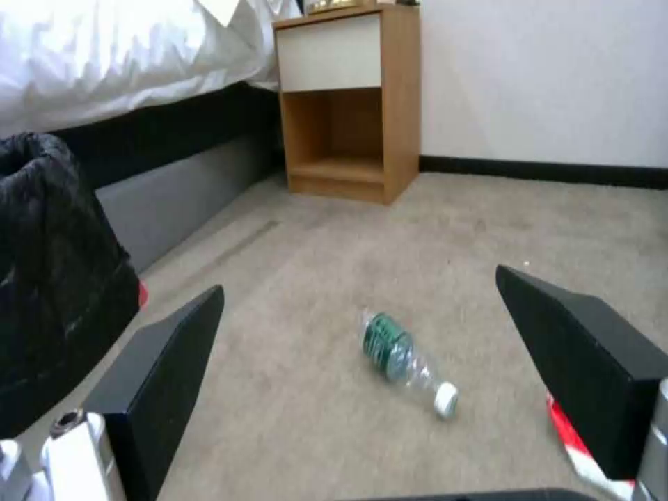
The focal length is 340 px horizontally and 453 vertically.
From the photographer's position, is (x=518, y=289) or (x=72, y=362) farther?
(x=72, y=362)

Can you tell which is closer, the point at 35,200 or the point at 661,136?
the point at 35,200

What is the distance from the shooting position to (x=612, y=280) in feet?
2.21

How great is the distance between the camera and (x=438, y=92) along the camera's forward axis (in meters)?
1.22

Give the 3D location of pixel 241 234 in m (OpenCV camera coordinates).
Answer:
(-0.274, -0.026, 1.024)

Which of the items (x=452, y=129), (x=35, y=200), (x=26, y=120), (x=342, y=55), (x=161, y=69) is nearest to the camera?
(x=35, y=200)

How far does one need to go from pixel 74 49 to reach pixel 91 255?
1.483 feet

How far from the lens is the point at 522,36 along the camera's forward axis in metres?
1.05

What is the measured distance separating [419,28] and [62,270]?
3.740 ft

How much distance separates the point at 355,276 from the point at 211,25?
0.63m

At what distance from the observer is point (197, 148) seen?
1020 millimetres

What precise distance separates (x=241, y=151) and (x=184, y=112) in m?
0.32

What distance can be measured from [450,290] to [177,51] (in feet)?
2.53

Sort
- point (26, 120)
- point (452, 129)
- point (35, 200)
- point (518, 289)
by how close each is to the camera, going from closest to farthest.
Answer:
point (518, 289) < point (35, 200) < point (26, 120) < point (452, 129)

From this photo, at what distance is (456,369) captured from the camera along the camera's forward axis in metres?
0.53

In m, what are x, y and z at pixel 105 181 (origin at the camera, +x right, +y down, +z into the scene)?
(-0.530, -0.113, 0.795)

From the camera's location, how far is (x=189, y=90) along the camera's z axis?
90.5cm

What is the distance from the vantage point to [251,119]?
1.21 m

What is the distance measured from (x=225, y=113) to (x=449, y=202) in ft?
2.42

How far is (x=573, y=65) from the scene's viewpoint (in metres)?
1.01

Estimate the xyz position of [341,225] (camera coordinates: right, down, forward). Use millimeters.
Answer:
(23, -47, 1010)

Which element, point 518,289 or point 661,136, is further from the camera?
point 661,136

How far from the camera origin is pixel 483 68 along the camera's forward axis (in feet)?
3.70
